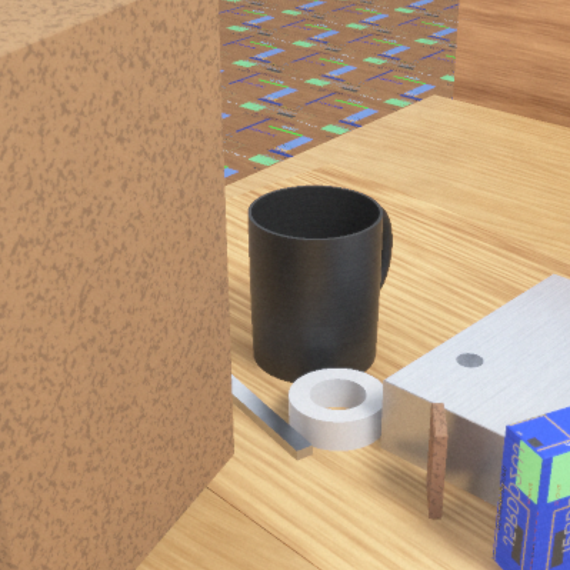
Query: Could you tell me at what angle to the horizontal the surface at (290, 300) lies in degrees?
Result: 89
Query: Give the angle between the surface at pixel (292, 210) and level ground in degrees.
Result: 90
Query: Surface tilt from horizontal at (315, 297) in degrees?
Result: 89
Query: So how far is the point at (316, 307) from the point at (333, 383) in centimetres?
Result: 4.4
